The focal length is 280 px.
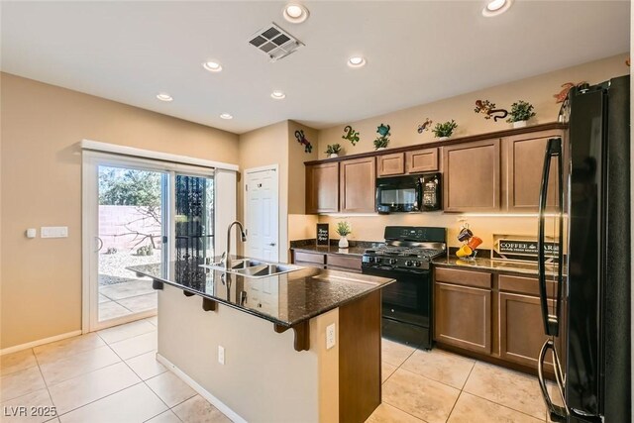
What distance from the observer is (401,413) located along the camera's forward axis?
205cm

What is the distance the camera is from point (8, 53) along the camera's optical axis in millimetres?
2531

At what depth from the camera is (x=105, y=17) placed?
205 centimetres

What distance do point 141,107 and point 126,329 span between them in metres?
2.86

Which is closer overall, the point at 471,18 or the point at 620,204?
the point at 620,204

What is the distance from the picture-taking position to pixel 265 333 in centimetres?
179

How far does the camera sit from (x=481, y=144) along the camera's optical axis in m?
2.99

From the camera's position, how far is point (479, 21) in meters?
2.08

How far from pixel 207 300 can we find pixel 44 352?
2311 mm

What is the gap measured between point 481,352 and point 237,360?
2.28 m

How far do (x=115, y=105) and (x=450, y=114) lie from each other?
419cm

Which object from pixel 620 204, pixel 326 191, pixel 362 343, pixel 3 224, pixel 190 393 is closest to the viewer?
pixel 620 204

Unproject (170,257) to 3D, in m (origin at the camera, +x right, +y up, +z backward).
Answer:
(-2.15, -0.67, -4.16)

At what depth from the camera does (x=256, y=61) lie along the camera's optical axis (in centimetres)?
265

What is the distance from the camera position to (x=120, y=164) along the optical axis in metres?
3.66

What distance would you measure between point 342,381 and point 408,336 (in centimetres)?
163

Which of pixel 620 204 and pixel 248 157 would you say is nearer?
pixel 620 204

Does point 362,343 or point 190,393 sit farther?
point 190,393

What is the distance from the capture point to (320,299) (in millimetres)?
1621

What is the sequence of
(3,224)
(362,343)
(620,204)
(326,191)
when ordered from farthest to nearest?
(326,191) > (3,224) > (362,343) > (620,204)

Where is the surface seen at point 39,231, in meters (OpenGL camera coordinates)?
(-2.99, -0.21, -3.04)

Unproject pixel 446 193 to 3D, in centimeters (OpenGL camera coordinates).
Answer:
(149, 21, -326)

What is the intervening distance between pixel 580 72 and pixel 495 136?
905mm
